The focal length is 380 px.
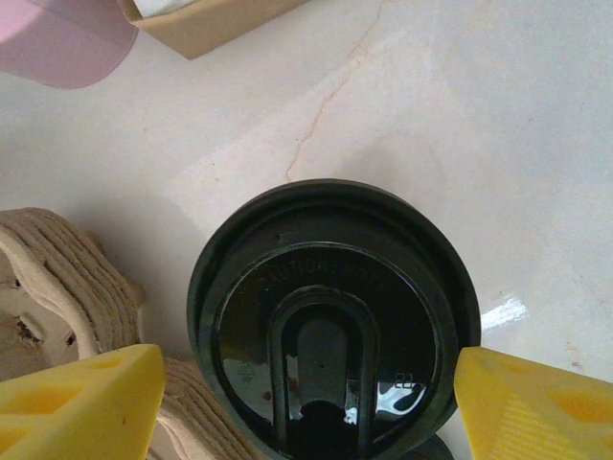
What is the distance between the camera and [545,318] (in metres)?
0.21

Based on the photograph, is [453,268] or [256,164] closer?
[453,268]

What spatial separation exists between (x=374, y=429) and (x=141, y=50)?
22.8 cm

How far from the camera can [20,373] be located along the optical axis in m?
0.21

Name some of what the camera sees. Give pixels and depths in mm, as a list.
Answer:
- round black lid (330, 326): 97 mm

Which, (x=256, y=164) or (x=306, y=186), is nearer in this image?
(x=306, y=186)

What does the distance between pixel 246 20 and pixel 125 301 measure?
15.9 cm

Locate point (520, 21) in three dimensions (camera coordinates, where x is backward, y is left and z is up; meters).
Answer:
(-0.187, -0.108, 0.104)

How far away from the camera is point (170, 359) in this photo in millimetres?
201

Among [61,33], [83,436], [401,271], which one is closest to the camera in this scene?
[83,436]

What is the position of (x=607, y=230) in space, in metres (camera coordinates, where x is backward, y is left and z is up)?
(-0.196, -0.160, 0.000)

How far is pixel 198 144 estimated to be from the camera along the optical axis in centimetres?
22.2

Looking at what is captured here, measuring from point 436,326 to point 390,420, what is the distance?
0.03 meters

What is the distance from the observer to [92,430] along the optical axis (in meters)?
0.07

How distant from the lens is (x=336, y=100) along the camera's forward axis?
0.677 ft

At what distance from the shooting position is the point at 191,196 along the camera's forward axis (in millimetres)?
228

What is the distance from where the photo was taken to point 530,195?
19.9cm
